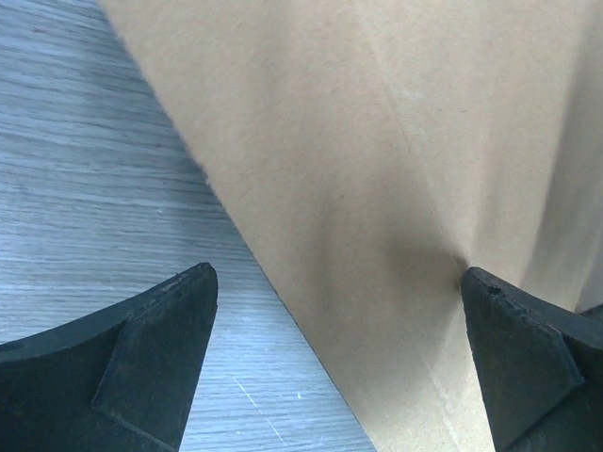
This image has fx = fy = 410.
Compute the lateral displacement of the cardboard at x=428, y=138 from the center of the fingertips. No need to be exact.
3 centimeters right to line up with the cardboard.

